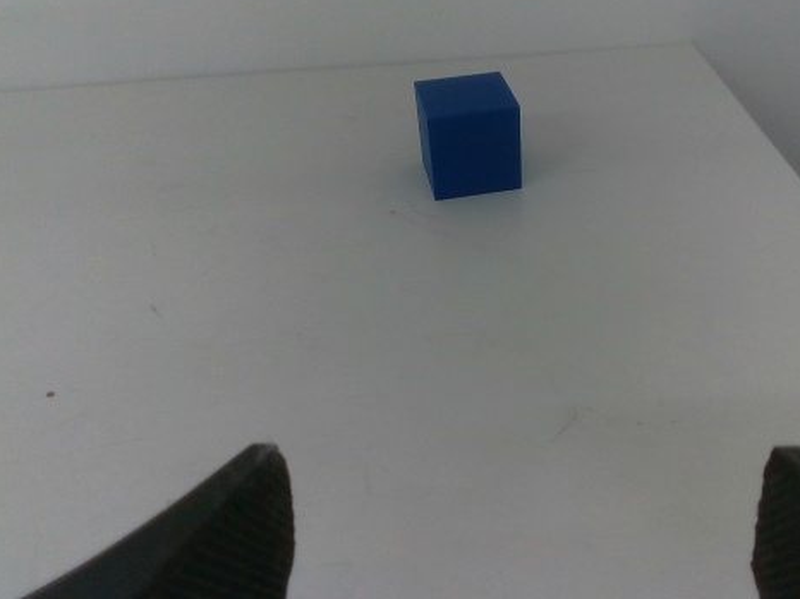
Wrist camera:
Prompt: Relative to the TCP, is the blue cube off to the right? (yes/no)
Response: no

Prompt: camera to the blue cube distance pls
(Unit: m)
Response: 0.425 m

